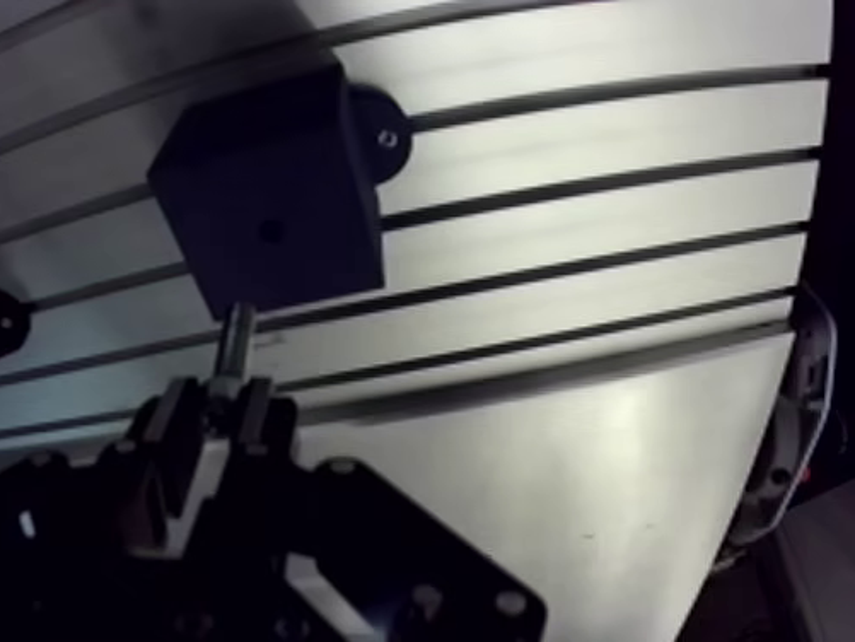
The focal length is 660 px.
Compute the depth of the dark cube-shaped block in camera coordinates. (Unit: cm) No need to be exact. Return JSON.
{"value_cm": 23}
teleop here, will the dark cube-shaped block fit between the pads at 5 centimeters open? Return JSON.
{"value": false}
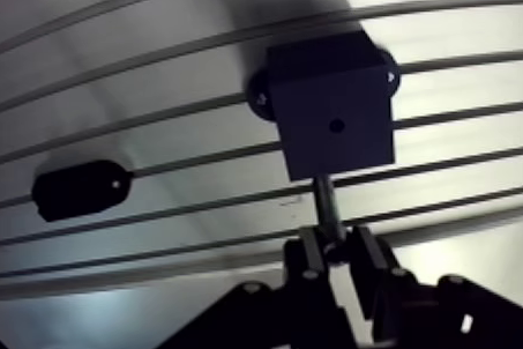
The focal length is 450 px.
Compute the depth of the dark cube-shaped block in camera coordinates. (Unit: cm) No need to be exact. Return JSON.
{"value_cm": 26}
